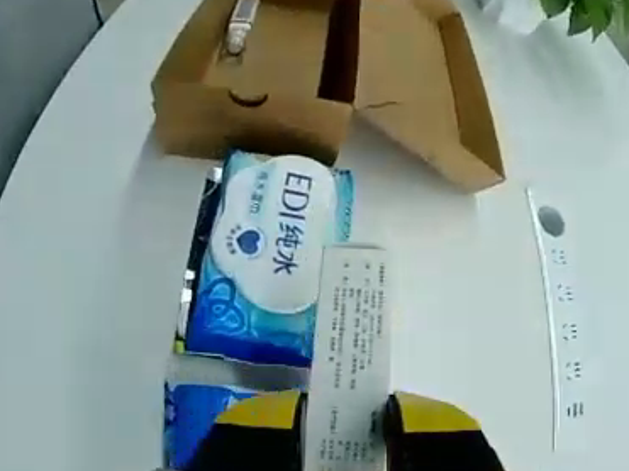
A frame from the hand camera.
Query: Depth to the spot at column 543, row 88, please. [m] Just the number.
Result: 0.457
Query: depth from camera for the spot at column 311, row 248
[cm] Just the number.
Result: 21.9
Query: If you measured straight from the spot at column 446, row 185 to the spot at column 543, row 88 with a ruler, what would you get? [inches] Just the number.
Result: 12.7
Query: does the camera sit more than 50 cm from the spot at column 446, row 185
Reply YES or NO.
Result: NO
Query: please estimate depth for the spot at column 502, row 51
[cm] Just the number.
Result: 47.8
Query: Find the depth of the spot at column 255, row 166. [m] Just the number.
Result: 0.240
